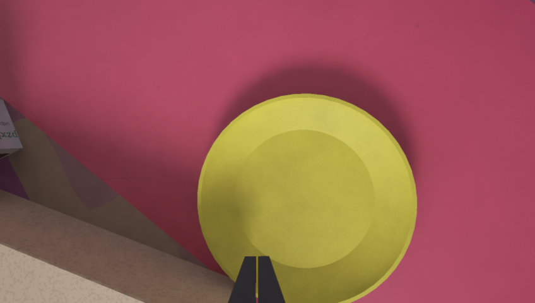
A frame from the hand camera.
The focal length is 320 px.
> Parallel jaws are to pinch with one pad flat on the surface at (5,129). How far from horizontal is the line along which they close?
about 0°
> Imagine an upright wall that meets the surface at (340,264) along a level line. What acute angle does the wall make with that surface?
about 61°
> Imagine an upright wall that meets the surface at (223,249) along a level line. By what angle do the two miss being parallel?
about 53°
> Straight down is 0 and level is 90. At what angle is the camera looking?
about 8°
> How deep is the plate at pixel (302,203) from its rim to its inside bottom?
about 1.3 cm
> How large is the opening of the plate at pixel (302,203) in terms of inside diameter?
about 12.6 cm
